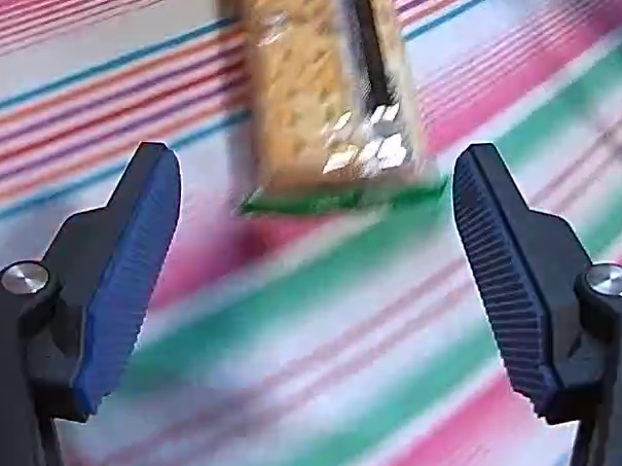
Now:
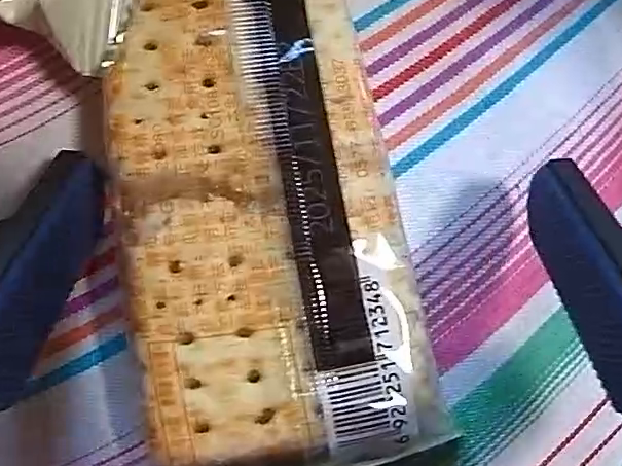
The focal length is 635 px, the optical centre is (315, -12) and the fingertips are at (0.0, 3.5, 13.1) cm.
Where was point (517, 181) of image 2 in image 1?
[473, 57]
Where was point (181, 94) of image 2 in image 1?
out of view
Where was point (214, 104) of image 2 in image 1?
out of view
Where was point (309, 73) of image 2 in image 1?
out of view
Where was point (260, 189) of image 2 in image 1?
[333, 22]
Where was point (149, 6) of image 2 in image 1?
out of view
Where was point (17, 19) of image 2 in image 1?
out of view
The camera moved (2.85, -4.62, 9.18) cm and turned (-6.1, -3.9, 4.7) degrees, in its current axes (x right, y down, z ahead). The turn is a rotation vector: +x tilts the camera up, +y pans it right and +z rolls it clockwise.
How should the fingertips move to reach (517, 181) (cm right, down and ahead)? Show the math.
Same point in image 1: (473, 57)
Lens distortion: large, but it has little effect on this depth
Without the rotation = (473, 57) rotated by (6.1, 3.9, -4.7) degrees = (521, -25)
Parallax in y = -25 - 181 = -206 px
Pixels from centre = -25 - (-12) = -13 px
Depth = (focal length * move down - pixels from centre * move ahead) / parallax = (635 * (-4.62) - (-13) * 9.18) / (-206) = (-2933.7 - (-119.34)) / (-206) = -2814.36 / (-206) = 13.7 cm
Right of the camera ≈ 4.6 cm
Down from the camera ≈ 4.4 cm
Offset = (right, down, depth) - fingertips = (4.6, 4.4, 13.7) - (0.0, 3.5, 13.1) = (4.6, 0.9, 0.6) cm
Is that point where the fingertips would close? maybe
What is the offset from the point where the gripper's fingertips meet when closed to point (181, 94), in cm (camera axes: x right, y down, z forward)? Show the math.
Same point in image 1: out of view, so can't triangulate
Depth ≈ 11.1 cm
Right of the camera = (x - centre x) * depth / focal length = (181 - 315) * 11.1 / 635 = -2.3 cm
Down from the camera = (y - centre y) * depth / focal length = (94 - (-12)) * 11.1 / 635 = 1.9 cm
Offset = (right, down, depth) - fingertips = (-2.3, 1.9, 11.1) - (0.0, 3.5, 13.1) = (-2.3, -1.6, -2.0) cm
Is that point where the fingertips would close? no
